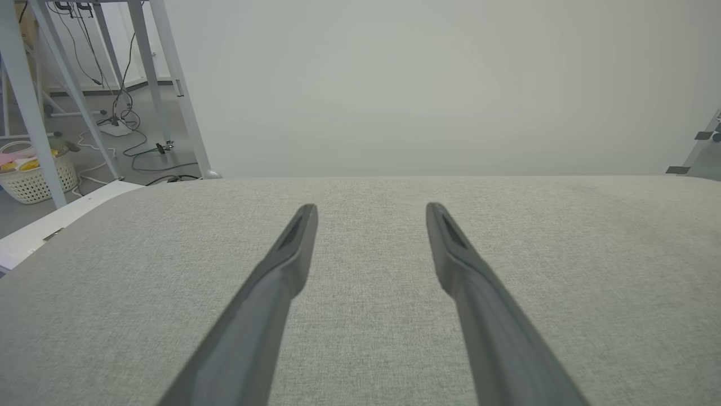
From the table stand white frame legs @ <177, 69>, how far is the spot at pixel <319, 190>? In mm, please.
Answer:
439
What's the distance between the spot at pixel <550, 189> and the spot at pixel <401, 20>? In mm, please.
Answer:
382
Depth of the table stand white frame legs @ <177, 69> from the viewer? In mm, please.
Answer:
551
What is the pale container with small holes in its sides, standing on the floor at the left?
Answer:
A laundry-style basket
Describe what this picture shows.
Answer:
A robot gripper's two open grey fingers reach over an empty grey fabric-like surface with a plain white panel behind it, and metal legs, cables and a basket are visible on the floor at the left.
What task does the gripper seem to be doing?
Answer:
No clear task; it is open over an empty surface
